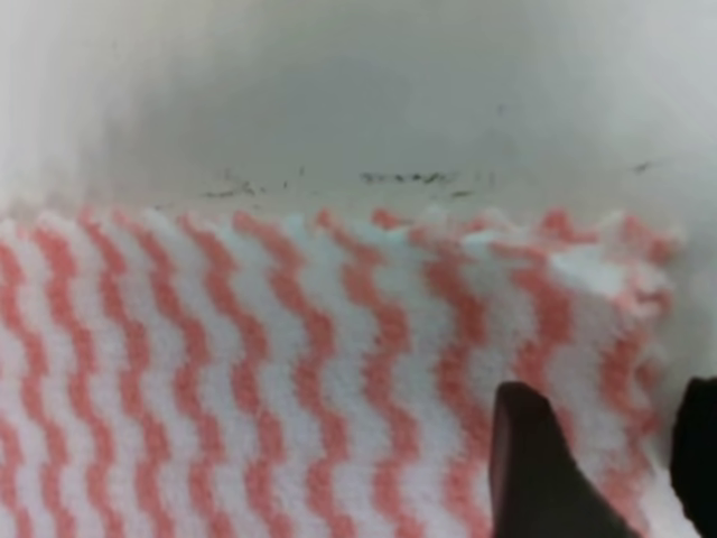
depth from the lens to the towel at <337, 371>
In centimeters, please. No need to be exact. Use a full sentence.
In camera coordinates, the towel at <337, 371> has a depth of 14cm.
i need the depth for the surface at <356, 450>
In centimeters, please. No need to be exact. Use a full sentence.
The z-distance from the camera to the surface at <356, 450> is 14cm.
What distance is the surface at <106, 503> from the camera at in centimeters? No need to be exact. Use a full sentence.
In camera coordinates, the surface at <106, 503> has a depth of 16cm.
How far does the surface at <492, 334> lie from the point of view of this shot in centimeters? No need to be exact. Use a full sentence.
From the lens, the surface at <492, 334> is about 13cm away.
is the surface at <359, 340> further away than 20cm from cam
no
